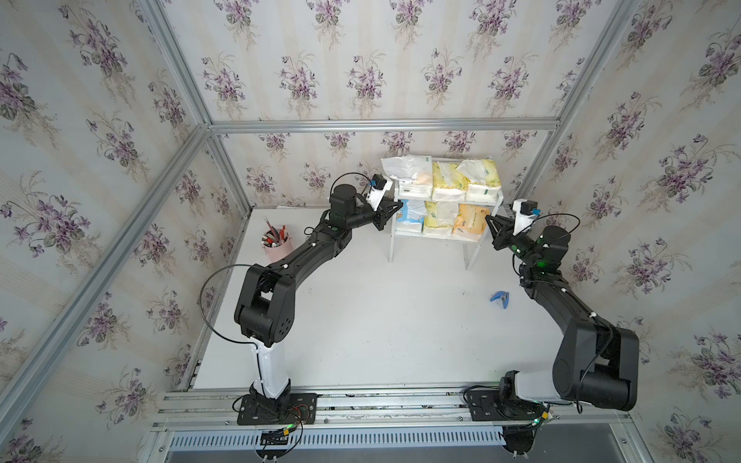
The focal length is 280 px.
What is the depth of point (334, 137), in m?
1.025
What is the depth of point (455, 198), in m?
0.772
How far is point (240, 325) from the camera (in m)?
0.525
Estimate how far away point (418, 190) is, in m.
0.767
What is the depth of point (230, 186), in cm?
112.5
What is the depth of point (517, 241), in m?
0.733
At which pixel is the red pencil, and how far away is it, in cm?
(273, 228), 99.4 cm
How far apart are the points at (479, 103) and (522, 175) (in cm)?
38.7
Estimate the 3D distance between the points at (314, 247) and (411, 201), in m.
0.430
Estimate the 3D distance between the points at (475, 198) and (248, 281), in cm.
59.7
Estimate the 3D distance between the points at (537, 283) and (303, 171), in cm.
88.7
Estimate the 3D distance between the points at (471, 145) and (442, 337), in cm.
69.6
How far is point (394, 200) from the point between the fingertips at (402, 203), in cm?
3.4
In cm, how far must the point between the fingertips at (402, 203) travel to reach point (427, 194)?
8.3
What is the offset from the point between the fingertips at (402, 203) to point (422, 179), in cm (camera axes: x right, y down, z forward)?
4.9, -6.1, -5.4
